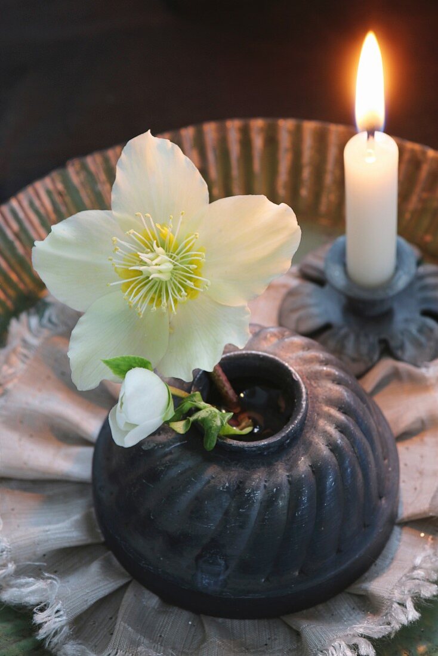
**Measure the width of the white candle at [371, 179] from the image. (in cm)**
I'd estimate 2.0 cm.

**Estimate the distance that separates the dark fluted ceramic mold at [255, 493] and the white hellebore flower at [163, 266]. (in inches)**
3.6 in

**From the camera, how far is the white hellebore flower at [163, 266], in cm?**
Roughly 38.6 cm.

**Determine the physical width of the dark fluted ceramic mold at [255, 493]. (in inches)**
About 4.1 in, judging by the image.

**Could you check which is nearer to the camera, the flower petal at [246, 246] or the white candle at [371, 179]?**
The flower petal sits closer.

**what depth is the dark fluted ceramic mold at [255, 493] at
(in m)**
The dark fluted ceramic mold at [255, 493] sits about 0.432 m away.

